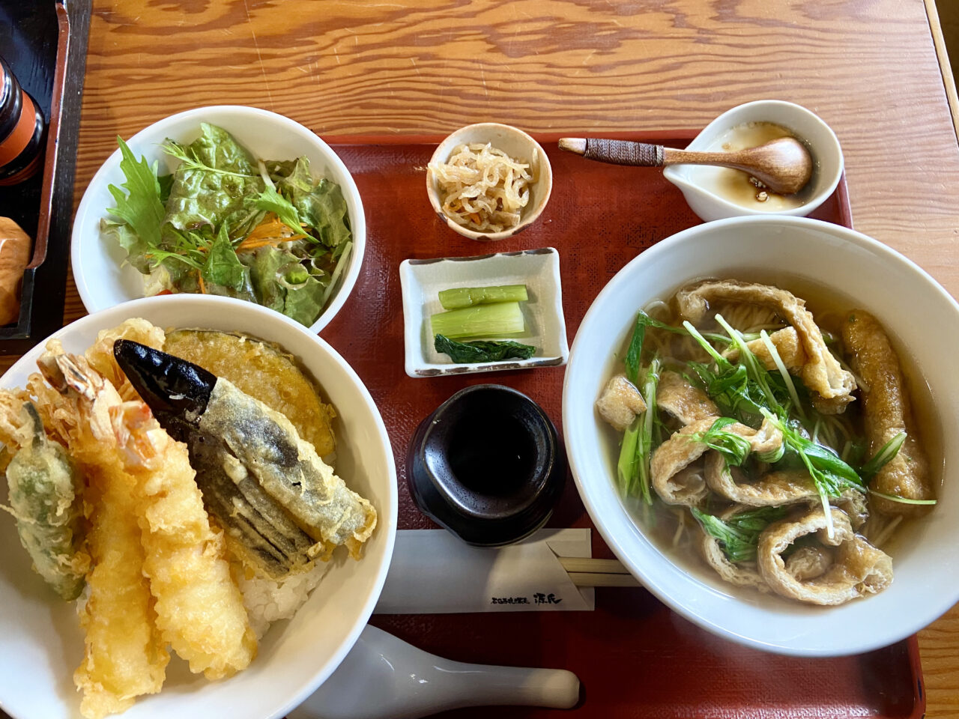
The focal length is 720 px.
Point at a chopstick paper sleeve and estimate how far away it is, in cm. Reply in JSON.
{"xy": [483, 574], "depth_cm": 32.5}
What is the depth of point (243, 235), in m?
0.383
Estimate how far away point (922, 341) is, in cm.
30.1
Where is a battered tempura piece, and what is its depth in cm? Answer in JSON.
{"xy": [161, 517], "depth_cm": 24.8}
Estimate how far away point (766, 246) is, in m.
0.310
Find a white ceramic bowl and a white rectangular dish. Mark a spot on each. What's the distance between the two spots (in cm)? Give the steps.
White ceramic bowl: at (185, 127), depth ≈ 37.6 cm
White rectangular dish: at (485, 274), depth ≈ 37.8 cm
Gap across the image ≈ 17.3 cm
Depth gap = 37.8 - 37.6 = 0.2 cm
Total distance = √(gap across the image² + depth gap²) = √(17.3² + 0.2²) = 17.3 cm
